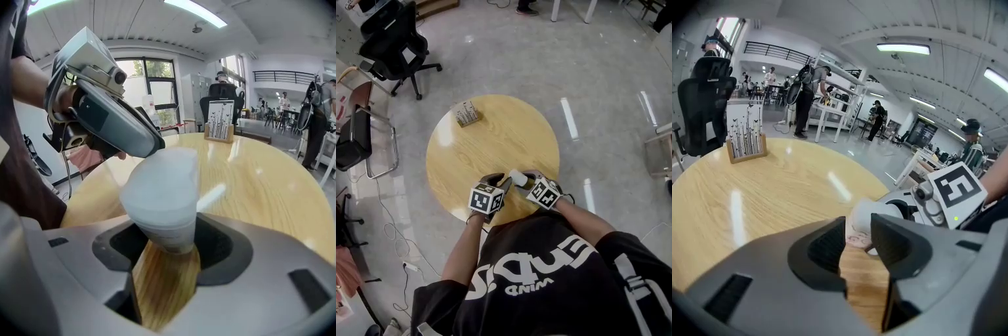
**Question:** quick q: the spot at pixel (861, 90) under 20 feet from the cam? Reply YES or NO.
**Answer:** YES

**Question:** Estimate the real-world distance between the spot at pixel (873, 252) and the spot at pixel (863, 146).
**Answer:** 10.0 feet

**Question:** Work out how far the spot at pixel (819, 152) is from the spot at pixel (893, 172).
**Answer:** 7.5 feet

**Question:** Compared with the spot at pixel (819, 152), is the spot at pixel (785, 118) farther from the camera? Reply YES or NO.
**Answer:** YES

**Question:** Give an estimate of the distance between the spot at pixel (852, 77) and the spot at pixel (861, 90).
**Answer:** 2.4 feet

